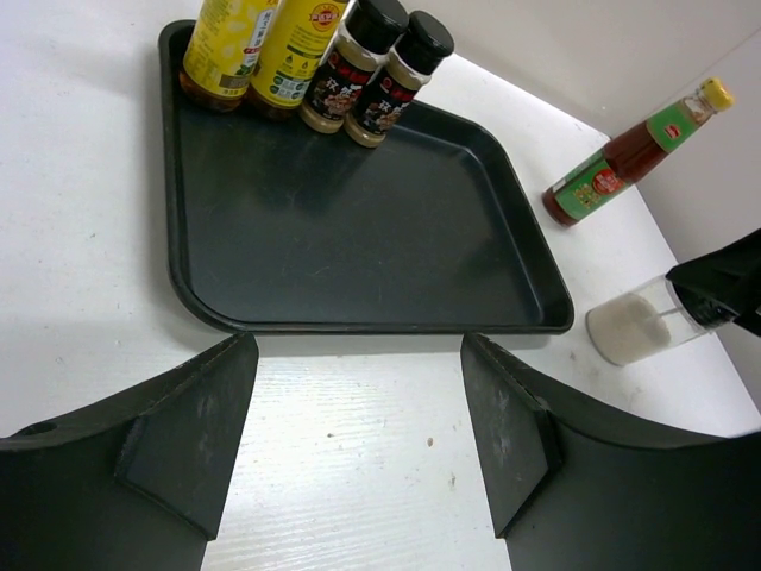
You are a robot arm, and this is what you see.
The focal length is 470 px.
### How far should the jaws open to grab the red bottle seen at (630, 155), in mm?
46

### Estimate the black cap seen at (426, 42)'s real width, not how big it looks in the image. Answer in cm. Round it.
4

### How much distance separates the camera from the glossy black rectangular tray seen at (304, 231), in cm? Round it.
32

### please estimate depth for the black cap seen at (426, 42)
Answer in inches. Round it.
13

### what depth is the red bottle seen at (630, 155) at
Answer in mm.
463

